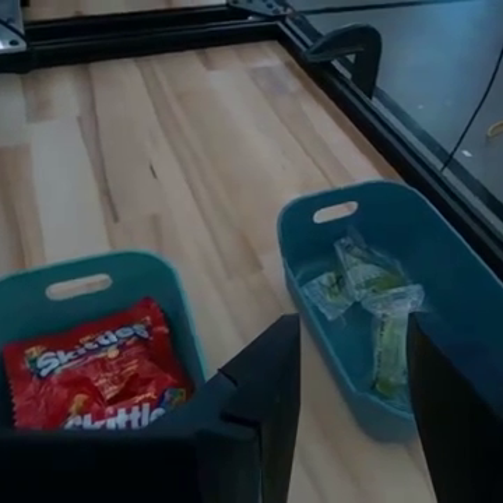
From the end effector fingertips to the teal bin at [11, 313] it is 20.6 centimetres.
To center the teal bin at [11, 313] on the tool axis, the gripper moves 16.2 centimetres left and 5.6 centimetres down.
